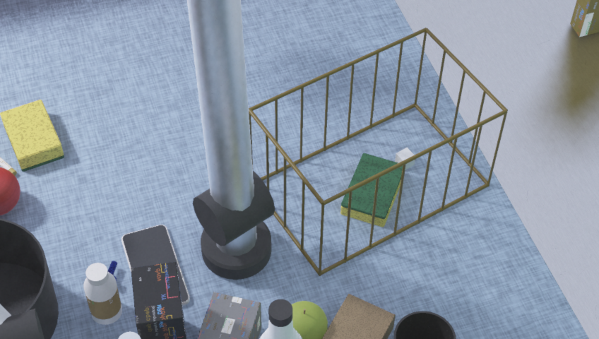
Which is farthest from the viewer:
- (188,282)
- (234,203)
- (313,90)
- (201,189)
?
(313,90)

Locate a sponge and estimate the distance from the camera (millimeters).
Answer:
(367, 191), 1688 millimeters

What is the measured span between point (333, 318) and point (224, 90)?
398 millimetres

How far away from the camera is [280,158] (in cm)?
176.4

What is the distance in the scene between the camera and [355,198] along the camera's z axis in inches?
66.16

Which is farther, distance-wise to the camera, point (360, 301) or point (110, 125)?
point (110, 125)

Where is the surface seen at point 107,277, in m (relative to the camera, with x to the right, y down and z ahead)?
(-0.268, 0.151, 1.506)

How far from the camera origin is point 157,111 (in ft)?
5.983

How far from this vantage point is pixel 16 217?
168.5 cm

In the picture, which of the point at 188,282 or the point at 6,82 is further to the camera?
the point at 6,82

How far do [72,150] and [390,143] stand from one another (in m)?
0.525

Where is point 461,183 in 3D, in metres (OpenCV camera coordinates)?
(0.261, 0.022, 1.737)

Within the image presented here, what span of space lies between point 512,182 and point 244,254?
118.5 centimetres

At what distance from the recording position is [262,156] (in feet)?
5.795

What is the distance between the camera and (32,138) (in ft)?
5.710

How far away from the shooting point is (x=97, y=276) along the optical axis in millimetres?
1495

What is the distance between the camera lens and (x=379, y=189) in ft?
5.549

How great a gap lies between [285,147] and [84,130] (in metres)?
0.338
